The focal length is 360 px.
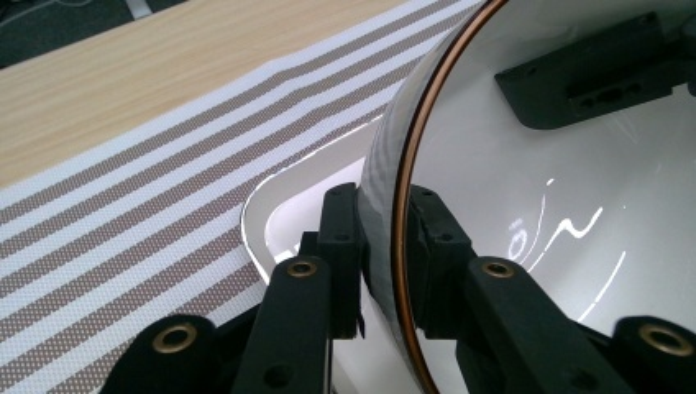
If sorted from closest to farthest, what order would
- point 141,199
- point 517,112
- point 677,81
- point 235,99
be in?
1. point 677,81
2. point 517,112
3. point 141,199
4. point 235,99

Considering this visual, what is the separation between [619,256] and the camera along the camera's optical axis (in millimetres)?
137

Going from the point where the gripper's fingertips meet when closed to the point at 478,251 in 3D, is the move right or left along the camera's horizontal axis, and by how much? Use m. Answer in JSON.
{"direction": "right", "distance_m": 0.040}

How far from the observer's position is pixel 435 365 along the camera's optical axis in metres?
0.11

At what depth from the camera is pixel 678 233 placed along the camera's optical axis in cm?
12.9

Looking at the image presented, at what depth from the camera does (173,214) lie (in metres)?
0.20

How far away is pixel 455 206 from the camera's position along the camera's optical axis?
0.14 m

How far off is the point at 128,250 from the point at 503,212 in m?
0.19

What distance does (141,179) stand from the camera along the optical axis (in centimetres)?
21.2

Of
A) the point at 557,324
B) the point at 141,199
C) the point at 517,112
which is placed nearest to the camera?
the point at 557,324

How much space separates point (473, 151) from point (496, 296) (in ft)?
0.25

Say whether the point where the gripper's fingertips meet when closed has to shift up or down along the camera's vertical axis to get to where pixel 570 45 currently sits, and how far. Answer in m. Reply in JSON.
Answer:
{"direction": "up", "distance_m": 0.044}

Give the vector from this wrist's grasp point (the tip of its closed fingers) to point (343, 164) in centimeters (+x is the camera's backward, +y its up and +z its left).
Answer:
(-9.6, 2.6, 1.2)

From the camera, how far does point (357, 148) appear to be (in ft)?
0.69

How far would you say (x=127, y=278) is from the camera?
0.18 meters

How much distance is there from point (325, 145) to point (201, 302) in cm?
10.4

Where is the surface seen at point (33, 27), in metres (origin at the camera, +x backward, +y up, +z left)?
(-1.357, 0.651, 1.203)

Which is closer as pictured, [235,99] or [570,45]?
[570,45]

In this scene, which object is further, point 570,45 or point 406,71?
point 406,71

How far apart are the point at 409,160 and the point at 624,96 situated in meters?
0.05

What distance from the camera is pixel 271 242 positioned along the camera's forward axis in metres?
0.19

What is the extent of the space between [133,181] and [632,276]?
0.25m

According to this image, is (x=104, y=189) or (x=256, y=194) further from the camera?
(x=104, y=189)

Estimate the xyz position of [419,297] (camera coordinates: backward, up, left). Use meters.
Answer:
(-0.078, -0.022, -0.016)

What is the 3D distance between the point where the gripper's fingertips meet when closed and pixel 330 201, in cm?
2.2

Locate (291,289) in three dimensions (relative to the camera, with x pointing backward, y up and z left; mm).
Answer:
(-65, -17, 10)

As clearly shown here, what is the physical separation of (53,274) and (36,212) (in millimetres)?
45
